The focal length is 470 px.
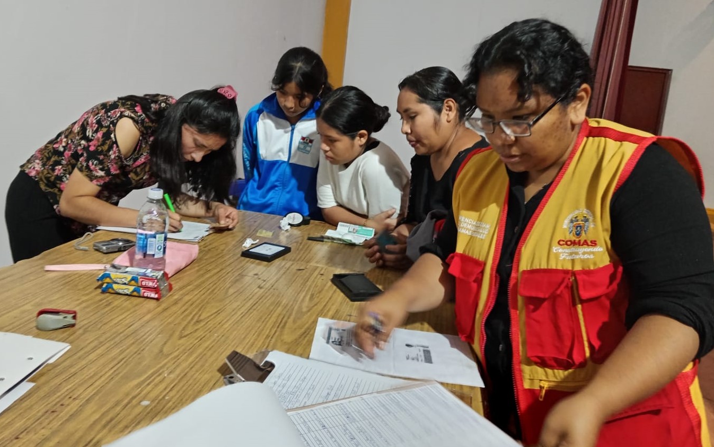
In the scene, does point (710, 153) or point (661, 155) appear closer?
point (661, 155)

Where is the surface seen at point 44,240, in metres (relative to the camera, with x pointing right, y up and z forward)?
(-1.14, -0.06, 1.73)

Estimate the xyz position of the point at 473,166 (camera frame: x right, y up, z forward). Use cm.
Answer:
(27, 13, 110)

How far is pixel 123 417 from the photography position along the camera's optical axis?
2.27 ft

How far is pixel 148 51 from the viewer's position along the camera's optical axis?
228 centimetres

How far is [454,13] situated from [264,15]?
1.47 metres

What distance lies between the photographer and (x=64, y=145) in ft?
5.44

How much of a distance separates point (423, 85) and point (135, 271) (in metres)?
1.16

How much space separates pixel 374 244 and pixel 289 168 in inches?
36.6

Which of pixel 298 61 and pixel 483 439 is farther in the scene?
pixel 298 61

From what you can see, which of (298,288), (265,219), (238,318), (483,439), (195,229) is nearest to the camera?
(483,439)

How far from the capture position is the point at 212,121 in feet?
5.51

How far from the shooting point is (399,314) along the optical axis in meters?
1.00

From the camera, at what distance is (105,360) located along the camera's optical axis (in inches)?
32.7

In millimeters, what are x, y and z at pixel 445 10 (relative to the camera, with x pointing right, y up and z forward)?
(693, 1668, 3711)

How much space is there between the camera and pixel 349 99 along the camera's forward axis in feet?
6.56

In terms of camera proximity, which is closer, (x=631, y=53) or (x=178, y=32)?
(x=178, y=32)

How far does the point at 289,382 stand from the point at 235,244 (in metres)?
0.87

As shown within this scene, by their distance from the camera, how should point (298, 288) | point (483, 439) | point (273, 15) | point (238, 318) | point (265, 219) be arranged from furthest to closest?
point (273, 15) > point (265, 219) > point (298, 288) > point (238, 318) > point (483, 439)

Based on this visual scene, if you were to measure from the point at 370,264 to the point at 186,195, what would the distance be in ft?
3.03

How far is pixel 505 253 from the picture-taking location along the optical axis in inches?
37.7

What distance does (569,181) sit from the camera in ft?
2.91

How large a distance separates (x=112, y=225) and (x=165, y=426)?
1160 millimetres
